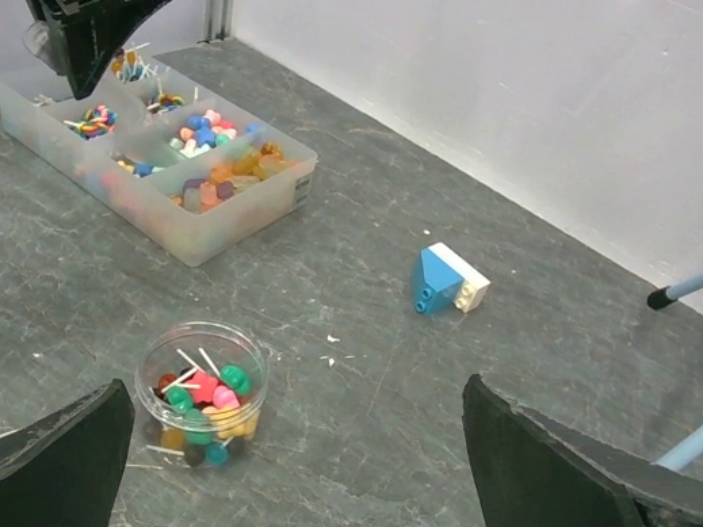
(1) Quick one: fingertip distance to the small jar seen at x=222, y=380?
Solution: 26.9 centimetres
